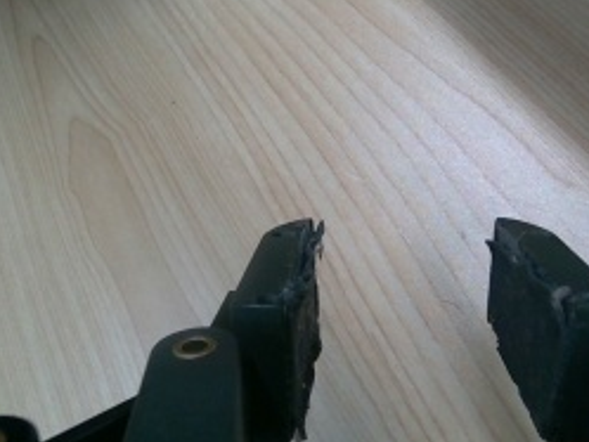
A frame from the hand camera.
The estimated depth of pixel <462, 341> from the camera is 13.7 centimetres.
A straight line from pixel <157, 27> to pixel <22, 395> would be 15.3 centimetres long.
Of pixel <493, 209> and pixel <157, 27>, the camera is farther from pixel <157, 27>.
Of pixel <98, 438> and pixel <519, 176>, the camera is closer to pixel <98, 438>.
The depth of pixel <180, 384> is 6.5 centimetres.
